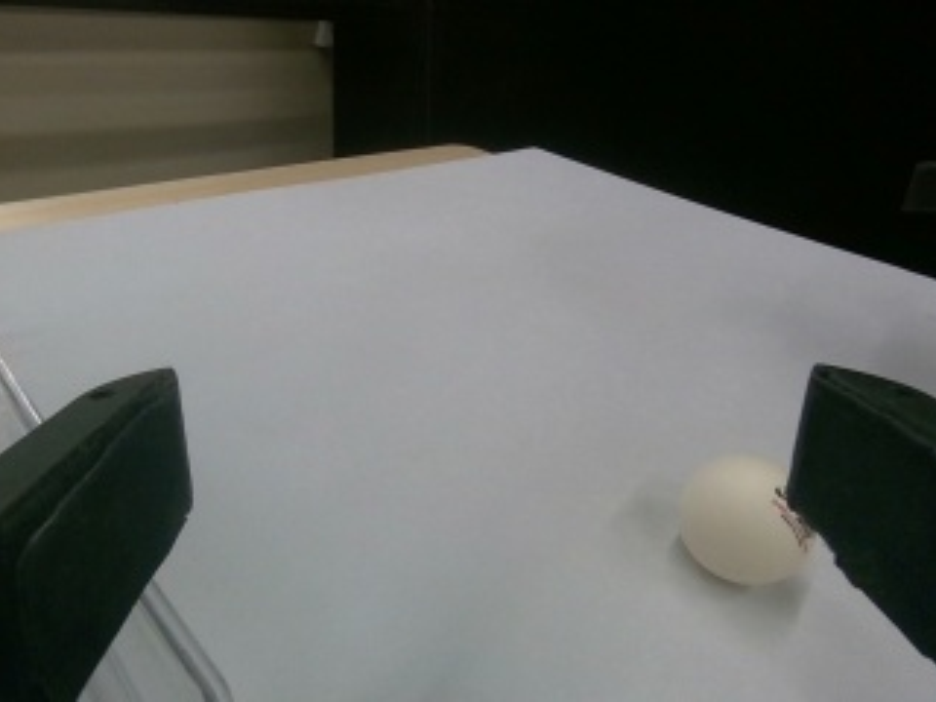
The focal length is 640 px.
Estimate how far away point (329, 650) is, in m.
0.170
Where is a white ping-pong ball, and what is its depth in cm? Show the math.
Position in the image: (744, 533)
Endpoints: (747, 457), (747, 583)
Span in the image = 583 - 457 = 126 px
Actual span ~ 3.8 cm
Distance from the camera = focal length * actual span / span in the image = 640 * 3.8 / 126 = 19.3 cm
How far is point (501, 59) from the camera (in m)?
1.163
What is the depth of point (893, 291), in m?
0.446
